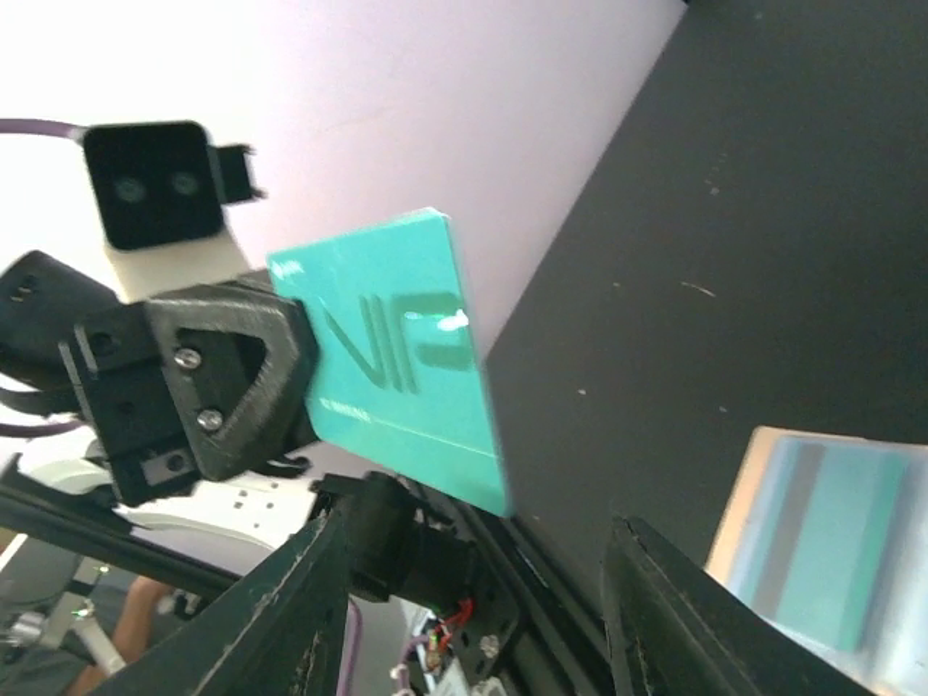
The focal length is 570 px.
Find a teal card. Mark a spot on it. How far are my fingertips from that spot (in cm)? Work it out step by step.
Where the fingertips would meet: pixel (474, 547), depth ≈ 9.6 cm
Teal card: pixel (398, 398), depth ≈ 11.5 cm
Ahead = object depth - fingertip depth = 11.5 - 9.6 = 1.9 cm
Right of the fingertips ≈ -1.5 cm
Down from the fingertips ≈ -2.4 cm
Distance = √(ahead² + right² + down²) = √(1.9² + (-1.5)² + (-2.4)²) = 3.4 cm
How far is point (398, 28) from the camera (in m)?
0.705
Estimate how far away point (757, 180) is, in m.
0.426
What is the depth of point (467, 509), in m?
0.547
